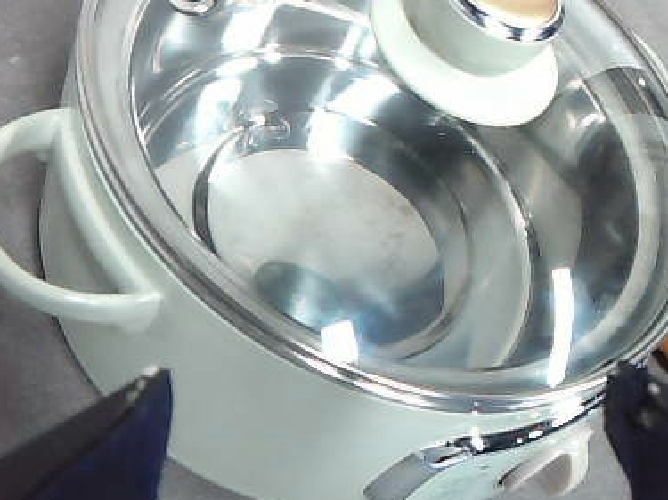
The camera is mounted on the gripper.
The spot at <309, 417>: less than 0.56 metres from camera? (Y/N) Y
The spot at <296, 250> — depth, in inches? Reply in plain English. In camera coordinates, the spot at <296, 250> has a depth of 15 inches.
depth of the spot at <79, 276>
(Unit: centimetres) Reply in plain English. The z-distance from the camera to the spot at <79, 276> is 28 centimetres.
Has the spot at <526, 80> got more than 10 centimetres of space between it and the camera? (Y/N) Y
